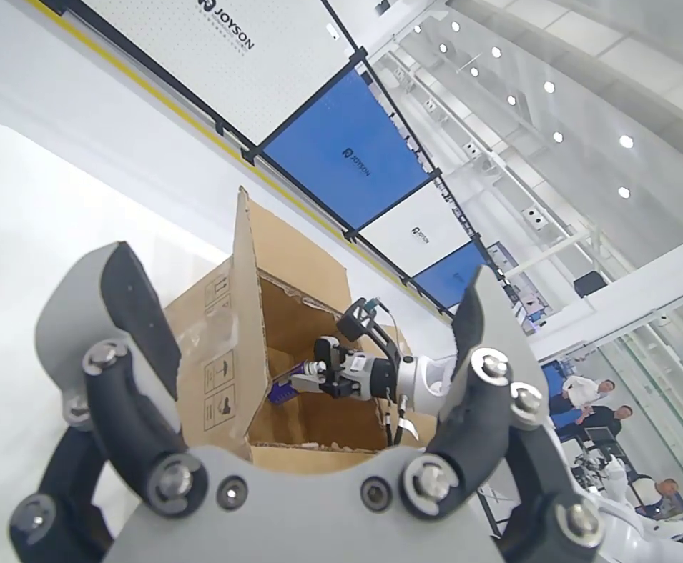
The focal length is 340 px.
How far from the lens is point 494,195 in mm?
6289

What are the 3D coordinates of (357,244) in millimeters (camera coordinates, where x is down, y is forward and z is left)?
(-395, 3658, -176)

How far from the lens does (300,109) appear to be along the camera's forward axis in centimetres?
236.9

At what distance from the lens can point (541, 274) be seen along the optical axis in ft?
20.687

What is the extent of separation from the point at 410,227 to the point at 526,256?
3.468 metres

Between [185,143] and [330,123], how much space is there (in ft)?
3.650

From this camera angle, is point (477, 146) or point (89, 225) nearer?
point (89, 225)

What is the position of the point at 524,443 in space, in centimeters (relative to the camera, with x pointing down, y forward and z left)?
(3.7, 8.3, -4.1)

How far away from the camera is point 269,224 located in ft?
1.766

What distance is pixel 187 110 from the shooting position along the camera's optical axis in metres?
2.125

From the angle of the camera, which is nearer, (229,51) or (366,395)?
(366,395)

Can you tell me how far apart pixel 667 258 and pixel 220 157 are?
20.694 feet

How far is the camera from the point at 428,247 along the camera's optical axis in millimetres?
4028

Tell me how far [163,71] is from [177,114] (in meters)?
0.271

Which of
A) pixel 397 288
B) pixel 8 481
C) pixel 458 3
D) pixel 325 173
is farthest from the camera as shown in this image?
pixel 458 3

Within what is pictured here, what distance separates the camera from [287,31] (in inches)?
76.84

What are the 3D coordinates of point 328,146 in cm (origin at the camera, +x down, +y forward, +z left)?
(-108.5, 267.7, 9.7)

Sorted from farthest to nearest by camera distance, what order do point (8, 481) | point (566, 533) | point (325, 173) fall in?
1. point (325, 173)
2. point (8, 481)
3. point (566, 533)

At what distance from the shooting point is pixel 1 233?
0.344 meters

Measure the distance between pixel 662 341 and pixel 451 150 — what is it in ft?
16.831

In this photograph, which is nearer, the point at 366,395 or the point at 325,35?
the point at 366,395

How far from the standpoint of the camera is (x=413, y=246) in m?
3.944

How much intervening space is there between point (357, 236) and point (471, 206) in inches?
140.19
